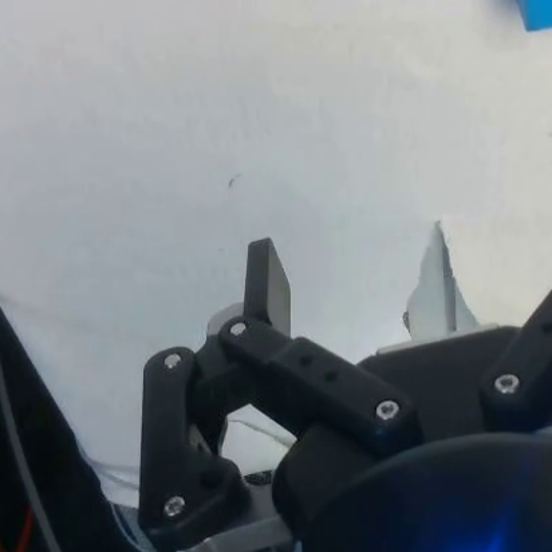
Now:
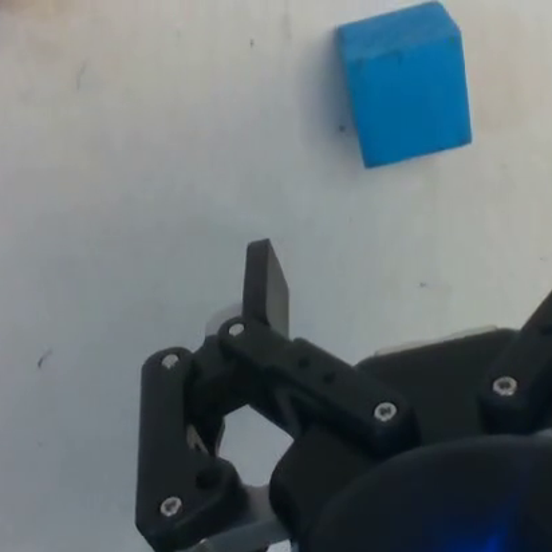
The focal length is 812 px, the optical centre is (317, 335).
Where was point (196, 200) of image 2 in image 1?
[374, 51]
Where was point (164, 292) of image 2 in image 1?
[336, 129]
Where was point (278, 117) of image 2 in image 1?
out of view
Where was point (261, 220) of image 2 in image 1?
[425, 71]
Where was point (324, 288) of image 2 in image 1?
[468, 133]
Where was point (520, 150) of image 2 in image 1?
out of view
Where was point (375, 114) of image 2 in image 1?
out of view
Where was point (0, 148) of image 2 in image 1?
out of view
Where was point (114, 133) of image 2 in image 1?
out of view
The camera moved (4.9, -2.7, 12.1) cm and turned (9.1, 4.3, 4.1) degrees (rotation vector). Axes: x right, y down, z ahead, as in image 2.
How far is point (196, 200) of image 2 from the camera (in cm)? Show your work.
Match in image 1: (374, 51)
Lens distortion: small
With the camera's turn undone = (374, 51) rotated by (-9.1, -4.3, -4.1) degrees = (297, 188)
Parallax in x = 297 - 196 = 101 px
Pixels from centre = 297 - 317 = -20 px
Depth = (focal length * move right - pixels from centre * move ahead) / parallax = (812 * 4.9 - (-20) * 12.1) / 101 = (3978.8 - (-242)) / 101 = 4220.8 / 101 = 41.8 cm
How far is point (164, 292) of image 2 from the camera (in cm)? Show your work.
Match in image 1: (336, 129)
Lens distortion: small
With the camera's turn undone = (336, 129) rotated by (-9.1, -4.3, -4.1) degrees = (265, 263)
Parallax in x = 265 - 164 = 101 px
Pixels from centre = 265 - 317 = -52 px
Depth = (focal length * move right - pixels from centre * move ahead) / parallax = (812 * 4.9 - (-52) * 12.1) / 101 = (3978.8 - (-629.2)) / 101 = 4608 / 101 = 45.6 cm
